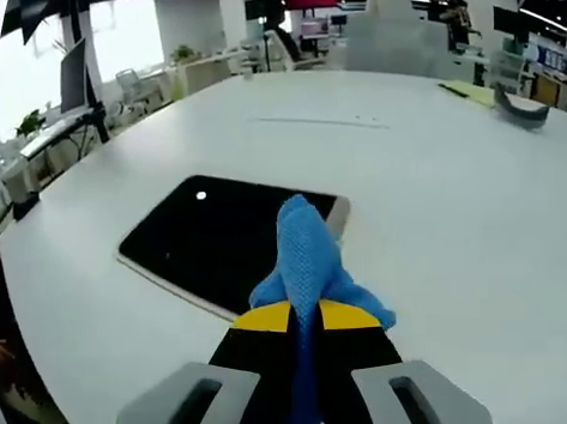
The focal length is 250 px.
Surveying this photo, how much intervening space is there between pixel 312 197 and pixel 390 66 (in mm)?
930

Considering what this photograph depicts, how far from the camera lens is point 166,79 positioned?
3.531m

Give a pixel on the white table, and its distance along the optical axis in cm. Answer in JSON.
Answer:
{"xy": [470, 207], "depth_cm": 23.1}

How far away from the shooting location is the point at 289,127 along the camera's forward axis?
1.506 ft

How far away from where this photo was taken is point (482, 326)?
5.31 inches

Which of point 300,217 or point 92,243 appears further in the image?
point 92,243

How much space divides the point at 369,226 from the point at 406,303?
90 mm

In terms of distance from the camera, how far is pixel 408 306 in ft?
0.552

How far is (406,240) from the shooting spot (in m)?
0.217

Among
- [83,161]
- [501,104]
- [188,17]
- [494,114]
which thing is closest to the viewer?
[501,104]

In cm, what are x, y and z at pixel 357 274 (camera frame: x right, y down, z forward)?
(6.1, 5.3, 19.9)

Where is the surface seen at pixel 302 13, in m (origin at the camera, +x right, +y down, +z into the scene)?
(0.376, -4.259, 4.210)

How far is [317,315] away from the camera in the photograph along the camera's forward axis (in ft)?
0.334

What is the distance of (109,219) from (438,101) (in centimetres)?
76.0

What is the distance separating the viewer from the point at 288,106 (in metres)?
0.573

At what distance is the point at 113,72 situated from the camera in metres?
3.512

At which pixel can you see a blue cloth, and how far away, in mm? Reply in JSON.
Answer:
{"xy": [307, 253], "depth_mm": 126}

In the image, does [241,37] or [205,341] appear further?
[241,37]

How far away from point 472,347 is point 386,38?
1.116 meters

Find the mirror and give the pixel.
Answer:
[217,238]
